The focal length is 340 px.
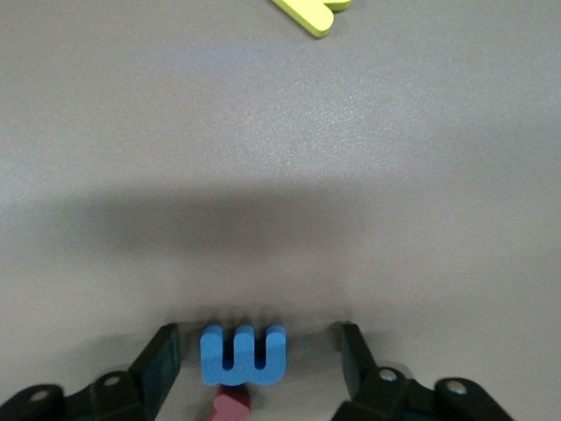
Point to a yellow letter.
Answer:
(314, 12)

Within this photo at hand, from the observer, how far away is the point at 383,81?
13.7 centimetres

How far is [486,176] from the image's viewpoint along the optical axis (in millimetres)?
143

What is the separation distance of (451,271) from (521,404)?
73 mm

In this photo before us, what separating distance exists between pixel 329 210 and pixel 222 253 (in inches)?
1.90

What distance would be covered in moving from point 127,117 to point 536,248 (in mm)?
182

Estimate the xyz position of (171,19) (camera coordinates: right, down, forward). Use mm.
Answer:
(-44, -76, 132)

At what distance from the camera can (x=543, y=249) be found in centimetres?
14.7

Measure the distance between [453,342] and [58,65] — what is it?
203 millimetres

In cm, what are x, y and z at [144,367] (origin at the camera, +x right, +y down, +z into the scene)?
(-4.8, 5.5, 11.8)

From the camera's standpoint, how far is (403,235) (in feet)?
0.475

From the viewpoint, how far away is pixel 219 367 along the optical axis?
14.2 centimetres

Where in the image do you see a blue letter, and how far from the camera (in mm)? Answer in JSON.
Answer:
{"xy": [244, 354], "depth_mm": 141}

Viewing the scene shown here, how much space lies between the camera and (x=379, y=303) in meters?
0.148

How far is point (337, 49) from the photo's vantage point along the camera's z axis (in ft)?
0.444

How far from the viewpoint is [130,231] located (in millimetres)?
141
